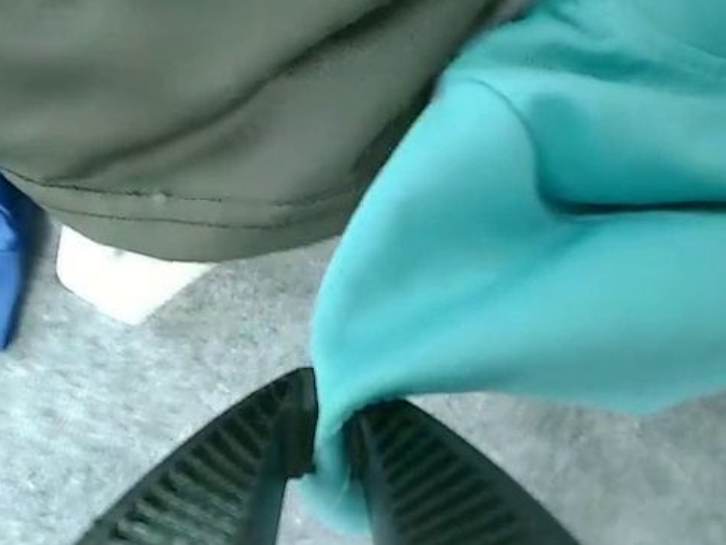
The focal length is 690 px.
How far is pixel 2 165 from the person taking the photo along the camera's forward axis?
7.09 inches

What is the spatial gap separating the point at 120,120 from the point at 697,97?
12.4cm

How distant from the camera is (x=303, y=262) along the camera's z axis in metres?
0.190

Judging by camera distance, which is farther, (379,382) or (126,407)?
(126,407)

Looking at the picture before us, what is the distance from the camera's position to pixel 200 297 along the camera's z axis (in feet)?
0.661

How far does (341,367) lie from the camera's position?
129 mm

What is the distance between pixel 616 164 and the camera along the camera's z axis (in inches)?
5.32

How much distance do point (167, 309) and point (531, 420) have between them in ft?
0.357

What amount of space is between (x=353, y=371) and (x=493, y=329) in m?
0.027

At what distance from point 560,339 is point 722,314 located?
0.029 m

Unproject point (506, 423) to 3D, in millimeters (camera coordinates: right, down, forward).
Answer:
(38, 40, 184)

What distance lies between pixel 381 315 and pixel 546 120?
49mm

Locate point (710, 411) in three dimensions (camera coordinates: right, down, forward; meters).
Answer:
(0.085, 0.034, 0.171)

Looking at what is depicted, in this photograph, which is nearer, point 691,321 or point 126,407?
point 691,321

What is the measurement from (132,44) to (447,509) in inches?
4.47

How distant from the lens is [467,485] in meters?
0.100

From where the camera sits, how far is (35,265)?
214 millimetres

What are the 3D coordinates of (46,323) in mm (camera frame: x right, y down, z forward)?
(-100, 16, 217)

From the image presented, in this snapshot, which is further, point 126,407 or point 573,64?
point 126,407

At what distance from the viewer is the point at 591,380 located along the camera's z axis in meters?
0.132

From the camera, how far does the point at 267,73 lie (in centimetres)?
14.7
